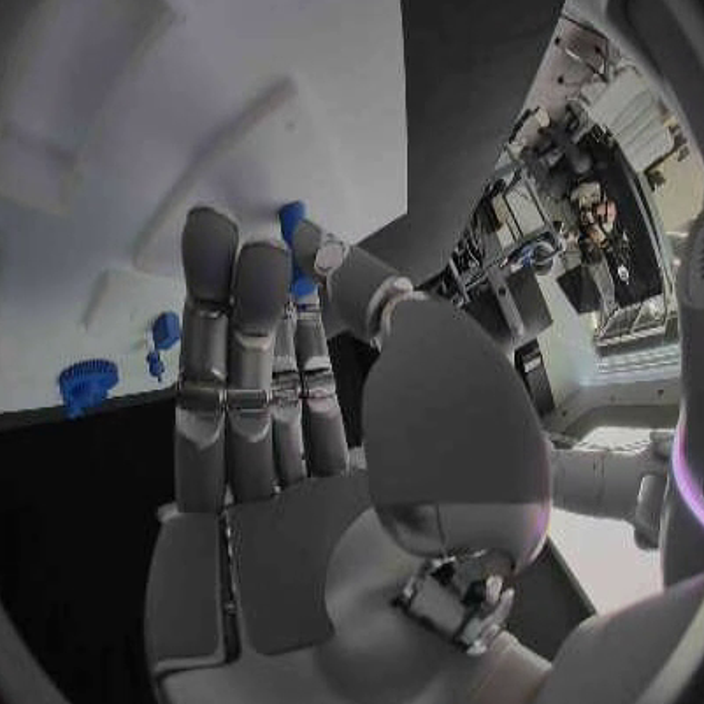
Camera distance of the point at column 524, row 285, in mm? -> 1037 millimeters
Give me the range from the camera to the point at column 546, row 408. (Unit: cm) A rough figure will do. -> 284 centimeters
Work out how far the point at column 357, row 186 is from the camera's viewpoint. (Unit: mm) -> 147 millimeters
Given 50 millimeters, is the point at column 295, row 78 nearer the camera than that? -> no
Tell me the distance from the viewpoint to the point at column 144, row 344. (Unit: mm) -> 167 millimeters
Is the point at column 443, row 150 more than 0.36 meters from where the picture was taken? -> no
